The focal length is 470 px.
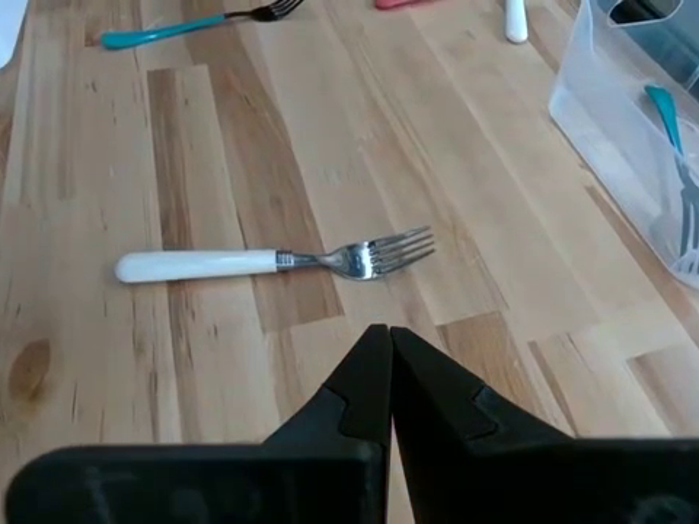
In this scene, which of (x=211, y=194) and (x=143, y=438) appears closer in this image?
(x=143, y=438)

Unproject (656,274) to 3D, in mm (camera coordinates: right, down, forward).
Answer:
(181, 7, 276)

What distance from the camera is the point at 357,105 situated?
342 millimetres

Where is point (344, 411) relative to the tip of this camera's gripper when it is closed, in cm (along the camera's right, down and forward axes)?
(-1.1, 0.2, -4.4)

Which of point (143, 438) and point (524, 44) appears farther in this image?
point (524, 44)

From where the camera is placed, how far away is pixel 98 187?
0.938 feet

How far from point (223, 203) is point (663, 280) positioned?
26.4cm

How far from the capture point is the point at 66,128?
312 mm

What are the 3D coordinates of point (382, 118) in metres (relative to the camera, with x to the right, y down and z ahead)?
(0.023, -0.102, 0.336)

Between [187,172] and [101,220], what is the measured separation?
0.191ft

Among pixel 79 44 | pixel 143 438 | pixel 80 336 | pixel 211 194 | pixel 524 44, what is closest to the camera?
pixel 143 438

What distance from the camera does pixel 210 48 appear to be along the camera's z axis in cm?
36.8

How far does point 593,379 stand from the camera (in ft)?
0.781

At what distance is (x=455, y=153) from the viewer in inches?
12.64

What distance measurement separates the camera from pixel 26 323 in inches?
9.26

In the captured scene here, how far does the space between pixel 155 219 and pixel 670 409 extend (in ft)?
0.963

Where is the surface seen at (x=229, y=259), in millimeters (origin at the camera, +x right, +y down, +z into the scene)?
(-65, -1, 254)

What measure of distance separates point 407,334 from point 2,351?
0.732 ft

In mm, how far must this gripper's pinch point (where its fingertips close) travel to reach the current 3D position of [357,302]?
145

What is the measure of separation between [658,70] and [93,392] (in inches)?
18.02

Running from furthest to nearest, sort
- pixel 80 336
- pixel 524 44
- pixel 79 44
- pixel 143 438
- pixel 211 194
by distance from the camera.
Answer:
pixel 524 44 > pixel 79 44 > pixel 211 194 > pixel 80 336 > pixel 143 438

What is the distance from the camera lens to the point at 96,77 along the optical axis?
0.341 m

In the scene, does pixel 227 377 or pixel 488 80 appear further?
pixel 488 80

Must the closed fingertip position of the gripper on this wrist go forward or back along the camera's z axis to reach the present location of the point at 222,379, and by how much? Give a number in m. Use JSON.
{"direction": "forward", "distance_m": 0.117}

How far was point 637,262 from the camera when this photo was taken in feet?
0.919

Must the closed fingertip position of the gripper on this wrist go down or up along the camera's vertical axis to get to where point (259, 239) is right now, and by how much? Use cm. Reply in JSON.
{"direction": "up", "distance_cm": 3.2}

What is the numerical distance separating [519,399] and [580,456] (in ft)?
0.699
